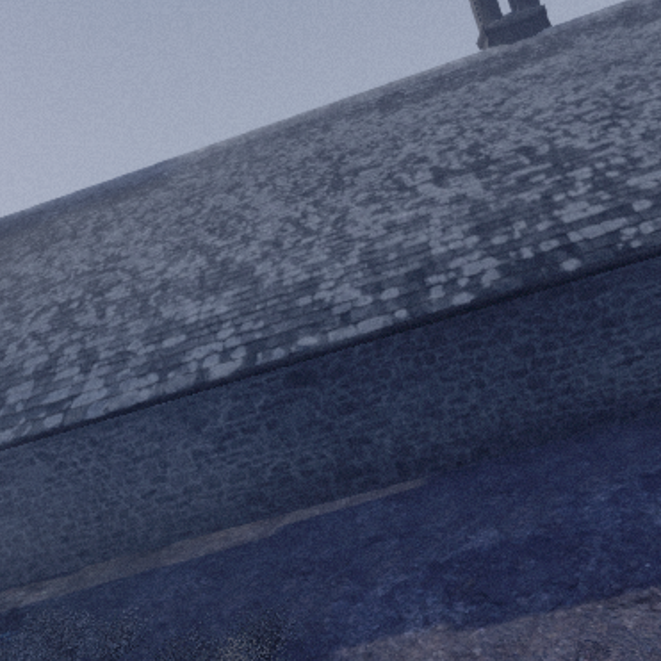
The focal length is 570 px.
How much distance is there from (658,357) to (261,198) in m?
9.77

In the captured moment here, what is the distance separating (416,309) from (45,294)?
1001cm

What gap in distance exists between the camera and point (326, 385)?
11.1 m

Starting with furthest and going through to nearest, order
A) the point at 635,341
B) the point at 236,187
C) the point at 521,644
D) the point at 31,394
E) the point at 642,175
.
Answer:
the point at 236,187 > the point at 31,394 > the point at 642,175 > the point at 635,341 > the point at 521,644

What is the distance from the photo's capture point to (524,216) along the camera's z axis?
11097 millimetres

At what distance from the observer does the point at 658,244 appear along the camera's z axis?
31.5 ft

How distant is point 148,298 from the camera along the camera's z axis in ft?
44.4

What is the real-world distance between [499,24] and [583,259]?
9.39 metres

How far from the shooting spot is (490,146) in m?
12.9

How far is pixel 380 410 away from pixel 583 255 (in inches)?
185

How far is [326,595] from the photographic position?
824cm

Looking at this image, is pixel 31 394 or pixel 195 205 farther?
pixel 195 205

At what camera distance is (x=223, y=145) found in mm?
17191

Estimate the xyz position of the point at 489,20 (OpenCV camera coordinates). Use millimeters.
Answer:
(4657, -9128, 15518)

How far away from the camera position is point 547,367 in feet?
34.1

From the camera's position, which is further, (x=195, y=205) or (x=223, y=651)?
(x=195, y=205)

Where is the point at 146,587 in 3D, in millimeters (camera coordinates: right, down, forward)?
(-3088, 4254, 10496)

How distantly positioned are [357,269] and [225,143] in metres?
8.02

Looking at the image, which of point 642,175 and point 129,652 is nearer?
point 129,652

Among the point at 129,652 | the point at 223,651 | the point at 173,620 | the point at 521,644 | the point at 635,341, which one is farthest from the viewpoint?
the point at 635,341

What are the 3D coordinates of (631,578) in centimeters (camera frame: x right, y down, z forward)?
(328, 264, 645)

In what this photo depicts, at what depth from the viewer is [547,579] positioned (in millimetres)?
6918

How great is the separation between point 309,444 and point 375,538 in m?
2.52
